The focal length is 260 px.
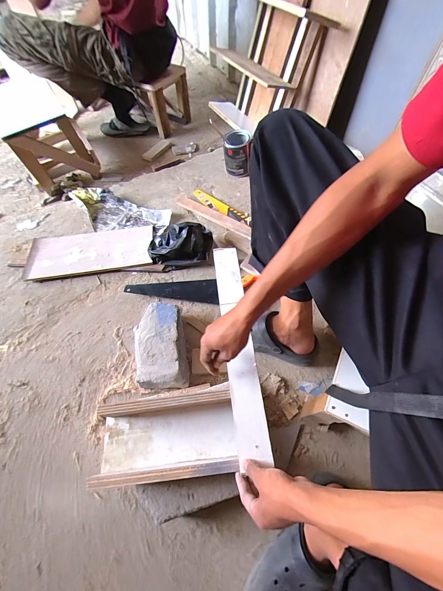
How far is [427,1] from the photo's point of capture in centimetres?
74.9

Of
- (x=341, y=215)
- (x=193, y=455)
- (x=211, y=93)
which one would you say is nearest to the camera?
(x=341, y=215)

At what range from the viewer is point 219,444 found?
513 millimetres

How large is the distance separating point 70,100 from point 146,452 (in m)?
1.500

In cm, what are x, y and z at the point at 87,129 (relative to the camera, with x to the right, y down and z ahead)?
(-63.8, -79.1, 124.2)

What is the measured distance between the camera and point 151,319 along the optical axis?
26.33 inches

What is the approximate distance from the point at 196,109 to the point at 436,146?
4.942 feet

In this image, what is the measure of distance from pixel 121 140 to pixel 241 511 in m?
1.477

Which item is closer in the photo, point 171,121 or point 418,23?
point 418,23

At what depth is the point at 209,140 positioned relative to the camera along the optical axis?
124.6cm

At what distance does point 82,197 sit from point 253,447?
0.964m

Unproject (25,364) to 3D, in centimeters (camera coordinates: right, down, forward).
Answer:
(-51.7, 18.1, 68.8)

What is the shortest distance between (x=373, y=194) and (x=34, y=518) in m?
0.831

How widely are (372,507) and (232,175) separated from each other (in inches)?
41.96

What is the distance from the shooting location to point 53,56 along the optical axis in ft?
2.972

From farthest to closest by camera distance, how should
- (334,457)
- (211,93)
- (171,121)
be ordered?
(211,93)
(171,121)
(334,457)

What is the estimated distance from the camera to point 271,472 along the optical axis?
0.373 m

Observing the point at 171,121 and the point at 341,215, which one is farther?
the point at 171,121

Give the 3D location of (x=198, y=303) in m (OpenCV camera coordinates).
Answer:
(-0.067, 0.023, 0.764)

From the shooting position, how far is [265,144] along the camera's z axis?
1.359ft

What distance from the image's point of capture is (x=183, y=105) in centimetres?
124.0

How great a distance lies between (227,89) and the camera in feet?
5.151

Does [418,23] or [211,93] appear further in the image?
[211,93]
